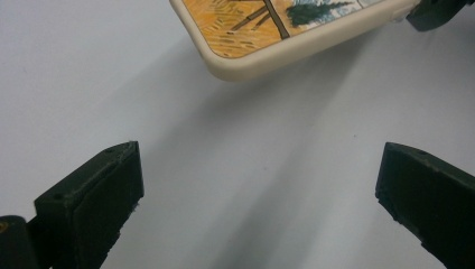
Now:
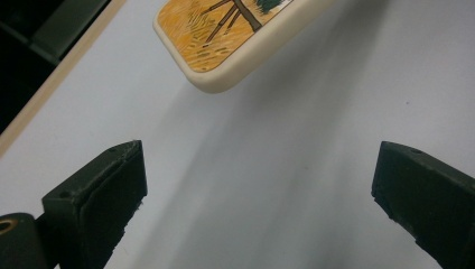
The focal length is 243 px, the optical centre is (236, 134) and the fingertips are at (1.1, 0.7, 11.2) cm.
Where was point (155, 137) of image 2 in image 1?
[120, 104]
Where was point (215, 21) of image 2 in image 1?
[244, 14]
